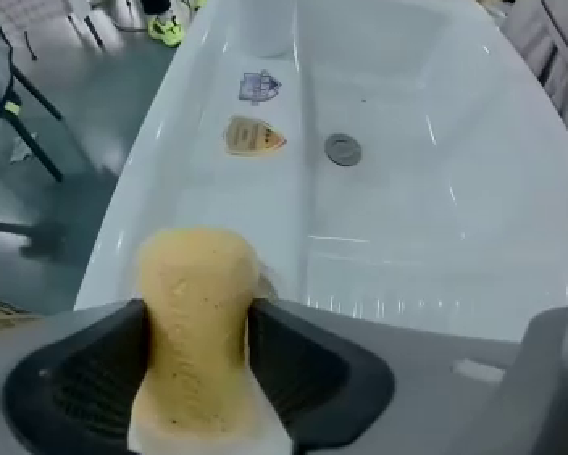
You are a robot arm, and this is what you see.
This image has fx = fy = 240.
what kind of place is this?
it's an indoor space with a white bathtub standing on a dark, shiny floor.
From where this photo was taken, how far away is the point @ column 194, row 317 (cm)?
8.4 centimeters
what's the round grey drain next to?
it's next to the gold, shield-shaped sticker in the tub.
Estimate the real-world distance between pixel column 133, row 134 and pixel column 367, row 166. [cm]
77.0 centimeters
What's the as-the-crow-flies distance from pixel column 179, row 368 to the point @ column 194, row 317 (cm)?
2.4 centimeters
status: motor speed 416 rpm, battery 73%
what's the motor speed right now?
416 rpm
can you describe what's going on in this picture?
a gripper with dark jaws is holding a yellowish, sponge-like block in front of a glossy white tub. the tub has a round grey drain and two stickers inside it. off to the left there's a dark floor with some furniture legs and a bright yellow-green shoe.
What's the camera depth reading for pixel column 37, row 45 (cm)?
74.5 centimeters
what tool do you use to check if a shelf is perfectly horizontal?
a spirit level
